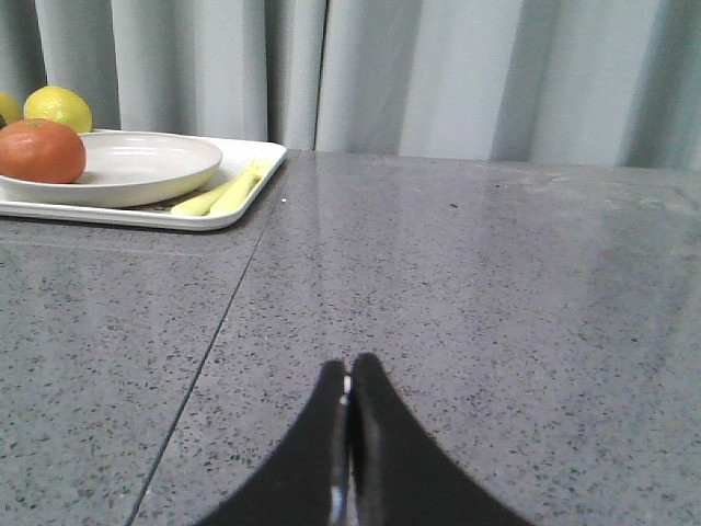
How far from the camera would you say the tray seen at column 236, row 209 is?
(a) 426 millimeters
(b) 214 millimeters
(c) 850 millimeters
a
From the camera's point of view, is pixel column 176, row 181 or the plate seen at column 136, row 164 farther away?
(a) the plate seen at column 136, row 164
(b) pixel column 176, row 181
a
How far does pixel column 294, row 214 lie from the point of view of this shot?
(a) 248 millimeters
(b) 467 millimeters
b
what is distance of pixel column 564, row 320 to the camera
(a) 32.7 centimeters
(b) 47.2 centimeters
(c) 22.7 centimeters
a
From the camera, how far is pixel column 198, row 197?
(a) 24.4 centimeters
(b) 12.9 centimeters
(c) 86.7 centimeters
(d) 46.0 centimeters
d
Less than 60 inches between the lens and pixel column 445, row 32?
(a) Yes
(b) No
a
